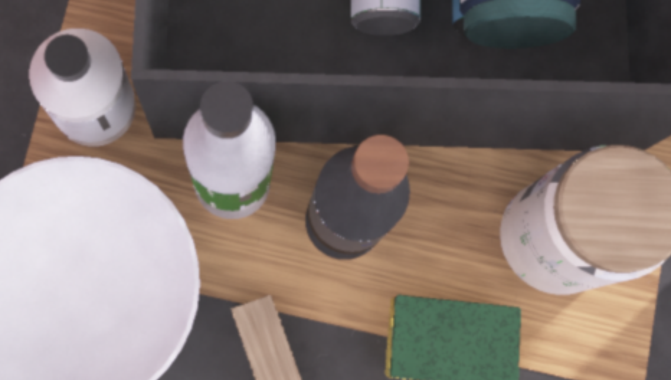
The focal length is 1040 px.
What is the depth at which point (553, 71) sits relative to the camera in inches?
33.23

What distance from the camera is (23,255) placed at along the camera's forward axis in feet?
2.554

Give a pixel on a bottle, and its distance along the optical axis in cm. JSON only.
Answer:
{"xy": [84, 87], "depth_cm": 69.9}

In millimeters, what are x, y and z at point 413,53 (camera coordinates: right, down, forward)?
(62, -109, 837)

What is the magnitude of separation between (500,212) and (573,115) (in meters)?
0.123

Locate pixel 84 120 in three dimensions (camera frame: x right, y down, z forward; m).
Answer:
(-0.178, -0.049, 0.724)

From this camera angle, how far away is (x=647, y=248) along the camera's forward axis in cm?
67.6

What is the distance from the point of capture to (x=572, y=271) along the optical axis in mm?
705

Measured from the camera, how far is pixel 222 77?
2.130 ft

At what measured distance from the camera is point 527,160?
2.732 feet

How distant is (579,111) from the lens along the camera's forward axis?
0.716 meters

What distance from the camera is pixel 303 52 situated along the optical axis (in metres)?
0.830
